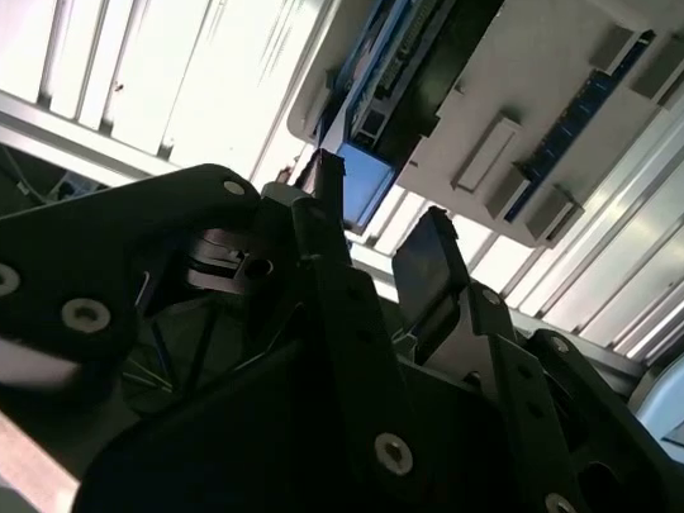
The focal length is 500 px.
Input: Taking depth into account, what's the distance between point <167, 492> and point <407, 66>, in cm? Roughly is fine. Leave out the unit.
Output: 14
Input: What's the depth to point <455, 166>, in cm? Roughly is fine. Leave out the unit.
Output: 34
Input: Depth reading at point <519, 76>, in cm? Roughly is fine. Leave out the unit.
Output: 31
Input: Out of point <138, 193> and point <151, 79>, which one is the farther away?
Output: point <151, 79>
Input: Tell me the distance between the camera and point <167, 492>. I need it in cm. Roughly is fine. Leave out the unit.
Output: 6
